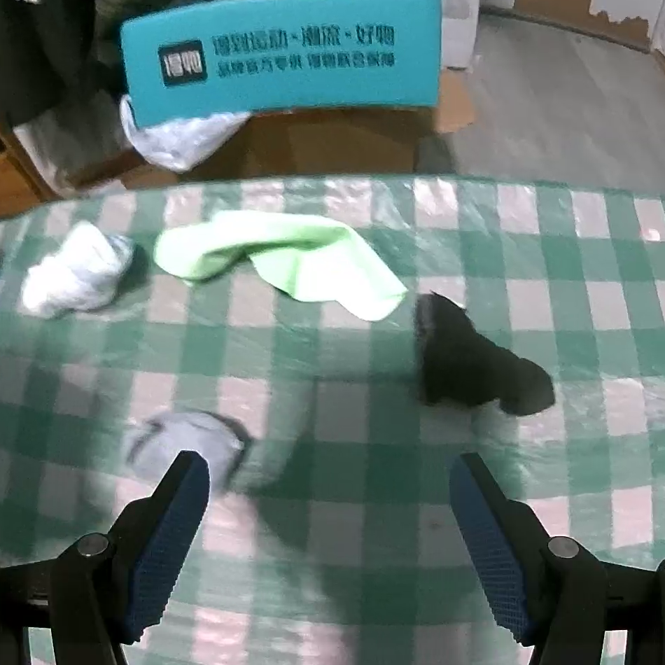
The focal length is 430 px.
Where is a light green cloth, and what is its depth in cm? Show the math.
Pixel: (311, 257)
Edges: (276, 287), (293, 214)
Size in the image = sqrt((293 - 276)**2 + (287 - 214)**2) = 75 px
Real size ~ 4.5 cm
Depth = focal length * real size / size in the image = 430 * 4.5 / 75 = 25.8 cm
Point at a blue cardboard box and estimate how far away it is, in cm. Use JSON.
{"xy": [346, 48], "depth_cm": 36.3}
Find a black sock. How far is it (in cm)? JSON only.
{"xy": [462, 367], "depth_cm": 21.5}
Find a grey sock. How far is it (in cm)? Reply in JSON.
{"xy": [166, 434], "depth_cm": 20.5}
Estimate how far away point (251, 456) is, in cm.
24.3
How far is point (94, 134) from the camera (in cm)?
66.8
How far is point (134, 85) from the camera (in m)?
0.384
